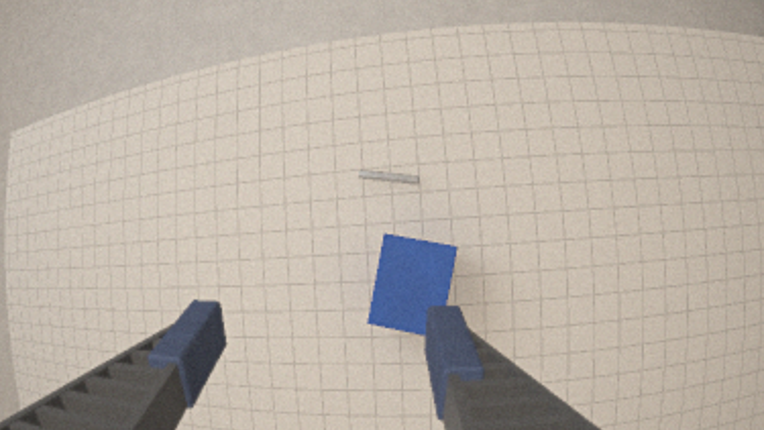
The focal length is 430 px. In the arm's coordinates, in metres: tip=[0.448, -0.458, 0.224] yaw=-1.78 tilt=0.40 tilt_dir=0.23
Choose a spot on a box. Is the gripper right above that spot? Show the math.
Box: at (410, 282)
Where the gripper would land: (415, 275)
Gap right in the picture ≈ -0.004 m
Gap up in the picture ≈ -0.006 m
Picture right, in the arm's axes = (cos(yaw), sin(yaw)) = (cos(-1.78), sin(-1.78)) = (-0.208, -0.978)
Picture up, in the arm's axes = (-sin(yaw), cos(yaw)) = (0.978, -0.208)
Move = gap right × picture right + gap up × picture up = -0.004 × (-0.208, -0.978) + (-0.006) × (0.978, -0.208) = (-0.005, 0.005) m
Goal = tip + move = (0.448, -0.458) + (-0.005, 0.005) = (0.443, -0.453) m
Length of the move = √((-0.005)² + 0.005²) = 0.007 m
Lined up (within 0.02 m)? 0.007 < 0.02, so yes
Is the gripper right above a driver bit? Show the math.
Driver bit: at (390, 176)
Where the gripper would land: (415, 275)
Gap right in the picture ≈ -0.029 m
Gap up in the picture ≈ 0.094 m
Picture right, in the arm's axes = (cos(yaw), sin(yaw)) = (cos(-1.78), sin(-1.78)) = (-0.208, -0.978)
Picture up, in the arm's axes = (-sin(yaw), cos(yaw)) = (0.978, -0.208)
Move = gap right × picture right + gap up × picture up = -0.029 × (-0.208, -0.978) + 0.094 × (0.978, -0.208) = (0.098, 0.009) m
Goal = tip + move = (0.448, -0.458) + (0.098, 0.009) = (0.546, -0.449) m
Length of the move = √(0.098² + 0.009²) = 0.098 m
Lined up (within 0.02 m)? 0.098 ≥ 0.02, so no
